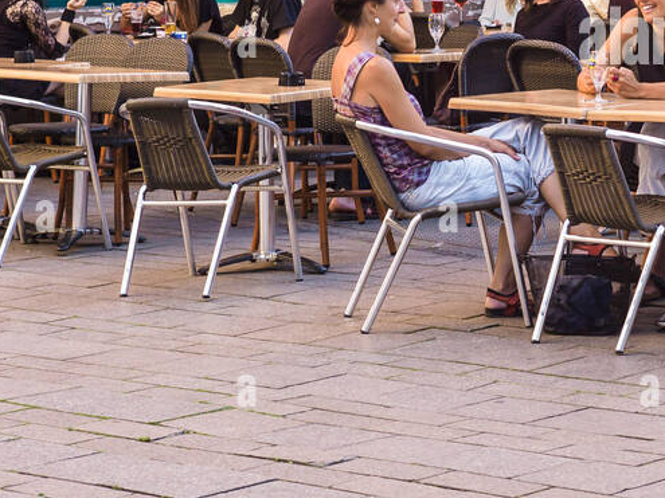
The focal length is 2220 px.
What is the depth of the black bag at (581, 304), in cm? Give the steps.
Edges: (544, 322), (617, 322)
True size ≈ 27.2 cm
Size in the image = 617 - 544 = 73 px
Depth = focal length × true size / size in the image = 2220 × 27.2 / 73 = 827.2 cm
